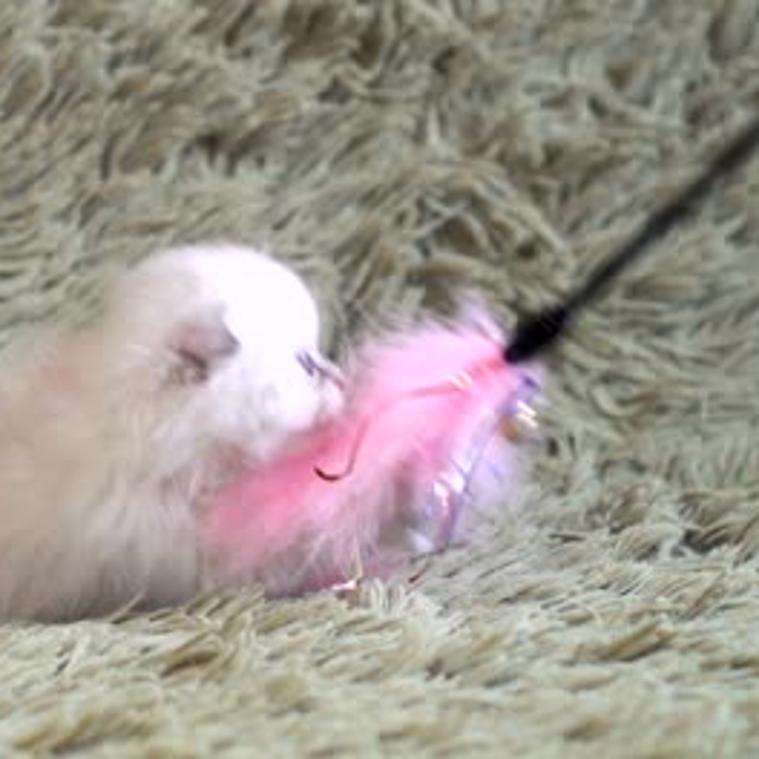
- Along the viewing direction, how far away is the spot at pixel (674, 12)? No need to be exact.
- Depth: 93 centimeters.
- Along the viewing direction, how far away is the pink feather at (380, 464)? No need to be exact.
- Depth: 72 centimeters.
- Along the viewing direction, how far away is the spot at pixel (271, 317)? No need to be exact.
- Depth: 74 centimeters.
- Along the viewing direction, how far away is the spot at pixel (24, 438)? No need to be exact.
- Depth: 74 centimeters.
- Along the viewing direction, how far away is the spot at pixel (50, 516)? No need to be exact.
- Depth: 72 centimeters.
- Taking depth into account, what's the distance between the spot at pixel (50, 516) and the pink feather at (380, 464)? No need to be exact.
- Estimated: 10 centimeters.
